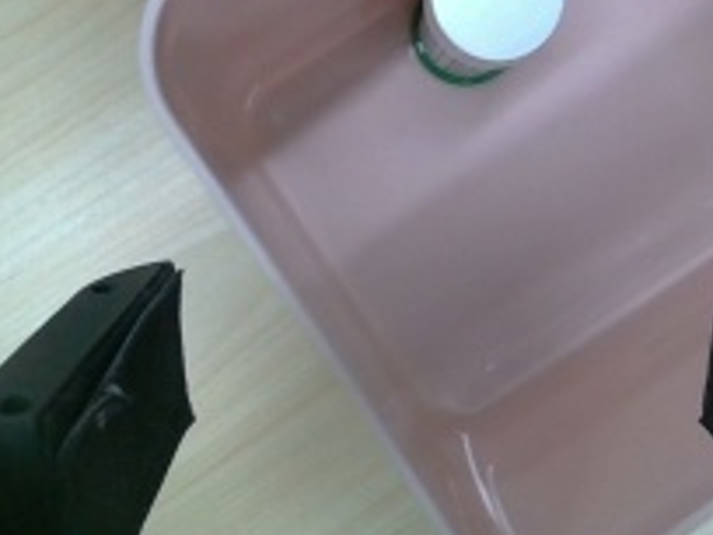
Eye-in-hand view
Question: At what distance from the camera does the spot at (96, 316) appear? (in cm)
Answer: 8.4

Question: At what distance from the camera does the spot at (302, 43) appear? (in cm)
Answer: 27.2

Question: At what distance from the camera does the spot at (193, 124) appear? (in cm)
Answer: 16.8

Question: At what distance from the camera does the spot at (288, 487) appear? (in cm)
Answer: 28.6

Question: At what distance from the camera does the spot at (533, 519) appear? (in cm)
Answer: 19.5

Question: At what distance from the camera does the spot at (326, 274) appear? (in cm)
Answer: 27.8

